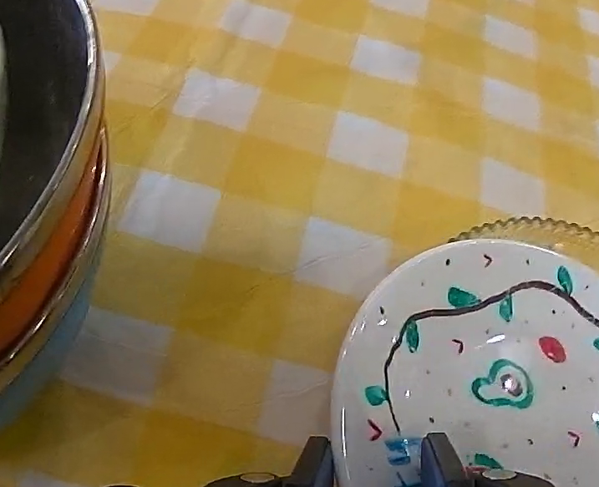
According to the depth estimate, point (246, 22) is 10.7 in from the camera.
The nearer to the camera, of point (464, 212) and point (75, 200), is point (75, 200).
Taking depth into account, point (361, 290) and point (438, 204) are 2.1 in apart.
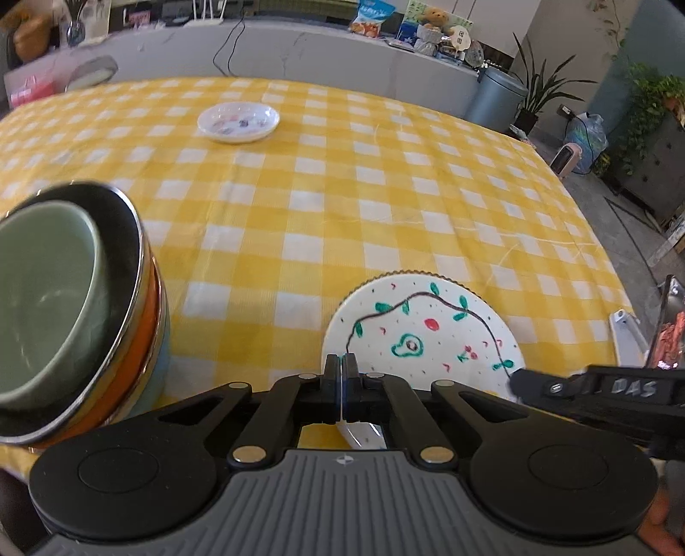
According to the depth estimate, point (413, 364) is 7.3 in from the camera.
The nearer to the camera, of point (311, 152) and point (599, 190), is point (311, 152).
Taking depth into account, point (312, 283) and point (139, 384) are 5.6 in apart.
